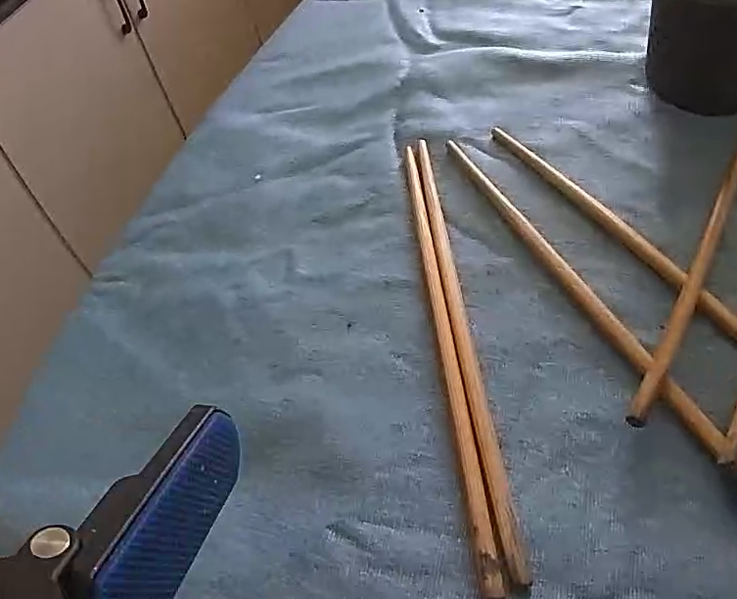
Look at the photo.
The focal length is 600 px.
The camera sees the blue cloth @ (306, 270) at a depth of 11.6 inches.
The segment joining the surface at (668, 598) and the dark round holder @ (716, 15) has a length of 10.7 inches.
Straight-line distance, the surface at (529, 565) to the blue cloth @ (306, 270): 6.7 inches.
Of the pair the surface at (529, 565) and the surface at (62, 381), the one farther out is the surface at (62, 381).
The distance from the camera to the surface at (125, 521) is 3.3 inches.
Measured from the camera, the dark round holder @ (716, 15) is 9.6 inches away.
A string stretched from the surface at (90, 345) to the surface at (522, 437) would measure 8.8 inches.
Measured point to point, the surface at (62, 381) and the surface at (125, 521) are 9.4 inches apart.
